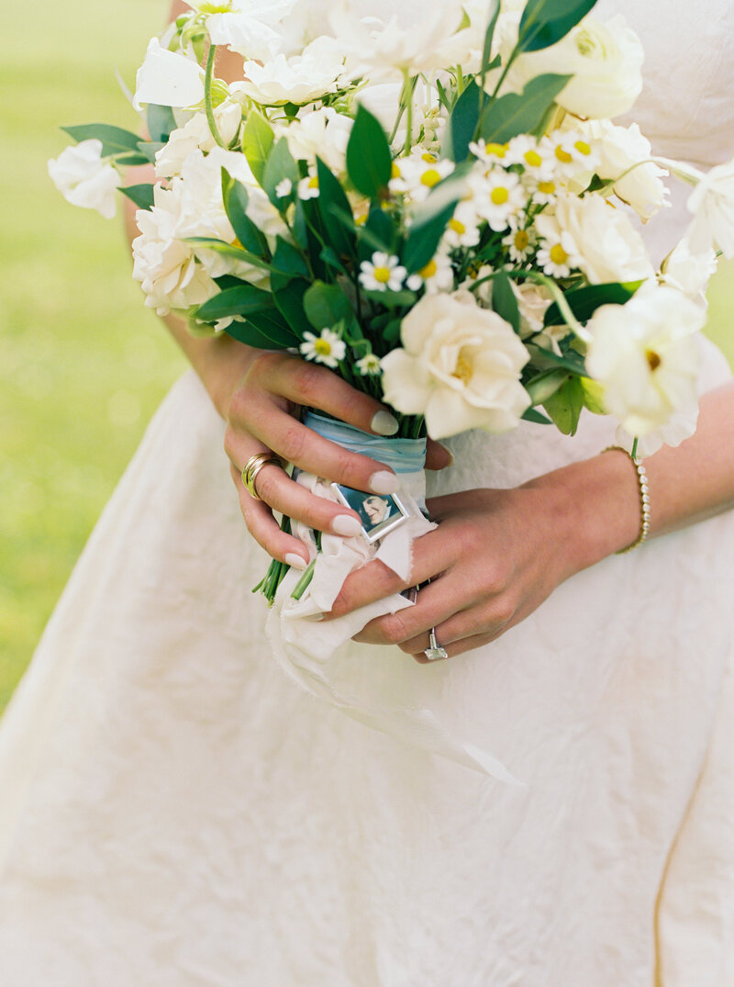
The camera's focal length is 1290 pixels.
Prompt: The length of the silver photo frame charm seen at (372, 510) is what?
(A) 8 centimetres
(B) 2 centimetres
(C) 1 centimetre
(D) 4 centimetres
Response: D

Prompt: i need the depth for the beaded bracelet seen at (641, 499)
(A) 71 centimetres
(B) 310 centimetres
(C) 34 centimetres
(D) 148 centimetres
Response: A

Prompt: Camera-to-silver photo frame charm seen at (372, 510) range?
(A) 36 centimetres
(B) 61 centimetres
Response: B

